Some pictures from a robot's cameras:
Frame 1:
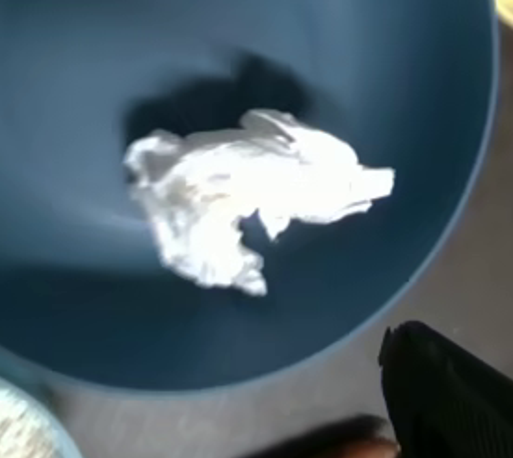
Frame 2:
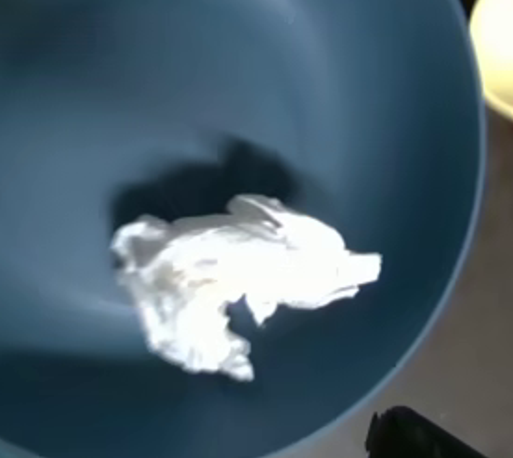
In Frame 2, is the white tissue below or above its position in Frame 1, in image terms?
below

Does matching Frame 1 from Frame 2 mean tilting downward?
yes

